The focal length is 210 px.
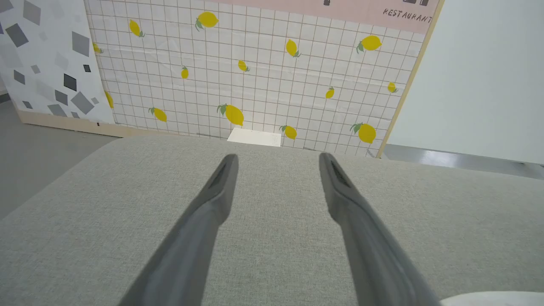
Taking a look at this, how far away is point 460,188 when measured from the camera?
35.6cm

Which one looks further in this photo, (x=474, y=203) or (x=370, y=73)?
(x=370, y=73)

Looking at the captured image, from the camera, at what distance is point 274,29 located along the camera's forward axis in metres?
0.73

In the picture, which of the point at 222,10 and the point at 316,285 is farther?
the point at 222,10

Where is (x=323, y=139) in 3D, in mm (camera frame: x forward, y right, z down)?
(929, 237, -22)

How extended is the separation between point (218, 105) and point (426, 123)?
1.02 metres

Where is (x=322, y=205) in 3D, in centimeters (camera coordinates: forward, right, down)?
(27.8, 6.9, 8.3)

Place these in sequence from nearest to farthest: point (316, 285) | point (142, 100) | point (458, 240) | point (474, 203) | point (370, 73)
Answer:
point (316, 285) < point (458, 240) < point (474, 203) < point (370, 73) < point (142, 100)

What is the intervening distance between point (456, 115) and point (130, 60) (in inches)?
59.32

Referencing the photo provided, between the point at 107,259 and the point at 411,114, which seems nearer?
the point at 107,259

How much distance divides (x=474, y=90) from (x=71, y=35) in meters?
1.75

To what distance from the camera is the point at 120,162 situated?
0.33 m

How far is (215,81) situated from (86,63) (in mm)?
535

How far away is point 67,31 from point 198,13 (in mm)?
534

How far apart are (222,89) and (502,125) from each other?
140.8 cm

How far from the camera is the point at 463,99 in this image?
96.2 centimetres

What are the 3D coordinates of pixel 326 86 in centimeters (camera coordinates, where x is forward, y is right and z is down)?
(81.4, 21.9, -22.8)

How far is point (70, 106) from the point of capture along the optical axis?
3.061 feet

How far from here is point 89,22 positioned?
740 mm

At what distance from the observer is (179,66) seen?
2.648ft

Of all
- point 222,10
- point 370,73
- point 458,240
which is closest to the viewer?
point 458,240

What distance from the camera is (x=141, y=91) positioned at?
2.861 ft

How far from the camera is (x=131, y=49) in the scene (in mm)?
783
